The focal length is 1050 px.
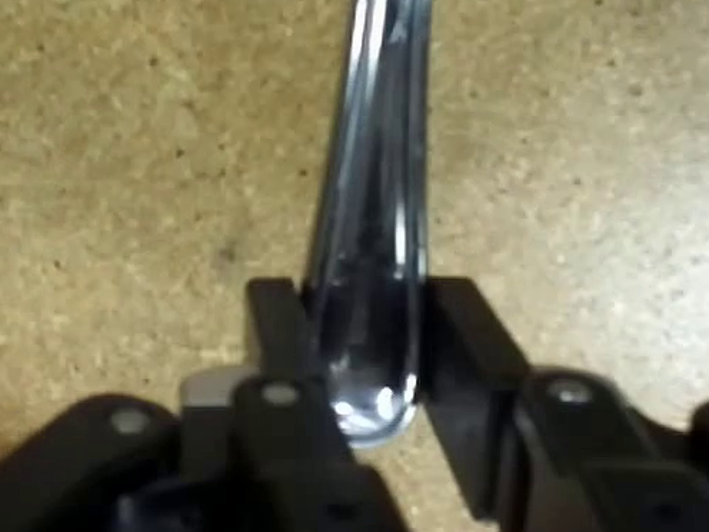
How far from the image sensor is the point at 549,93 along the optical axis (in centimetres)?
20.5

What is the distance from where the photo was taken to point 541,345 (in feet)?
0.729

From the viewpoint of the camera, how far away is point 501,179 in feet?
0.688

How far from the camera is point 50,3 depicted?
18.8cm

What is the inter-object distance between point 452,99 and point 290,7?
3.5 cm

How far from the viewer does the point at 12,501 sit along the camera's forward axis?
0.102m

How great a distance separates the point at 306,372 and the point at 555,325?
3.81 inches

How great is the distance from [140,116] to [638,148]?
0.311 feet

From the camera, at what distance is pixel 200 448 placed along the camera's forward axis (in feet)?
0.409

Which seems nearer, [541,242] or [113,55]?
[113,55]

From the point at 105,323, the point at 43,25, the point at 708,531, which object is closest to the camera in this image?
the point at 708,531

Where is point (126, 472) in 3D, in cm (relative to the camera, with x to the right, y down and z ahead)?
(-2.4, 2.2, 10.9)

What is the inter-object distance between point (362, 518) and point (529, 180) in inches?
4.82

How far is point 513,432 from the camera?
0.136 meters

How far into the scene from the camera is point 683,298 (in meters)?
0.222

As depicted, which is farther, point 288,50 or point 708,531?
point 288,50

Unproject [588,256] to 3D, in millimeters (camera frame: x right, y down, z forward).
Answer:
(45, -2, 217)

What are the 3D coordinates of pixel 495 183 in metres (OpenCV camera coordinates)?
(0.026, -0.016, 0.210)

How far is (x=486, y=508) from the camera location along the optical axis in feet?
0.484

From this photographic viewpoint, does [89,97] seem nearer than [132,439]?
No

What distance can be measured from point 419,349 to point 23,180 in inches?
3.30

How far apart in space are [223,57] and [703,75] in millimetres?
89

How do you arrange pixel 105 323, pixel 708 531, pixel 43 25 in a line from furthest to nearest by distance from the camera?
pixel 105 323 > pixel 43 25 > pixel 708 531
